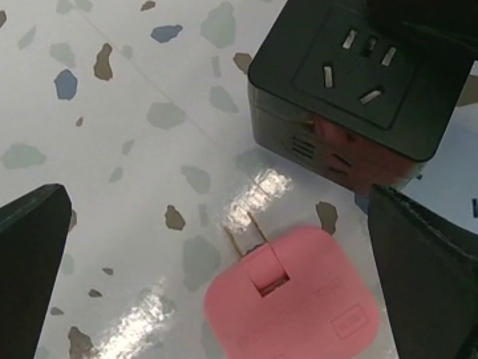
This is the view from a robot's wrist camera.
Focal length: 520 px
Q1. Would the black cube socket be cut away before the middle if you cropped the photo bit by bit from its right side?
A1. yes

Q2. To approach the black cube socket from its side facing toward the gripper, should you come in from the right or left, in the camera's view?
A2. left

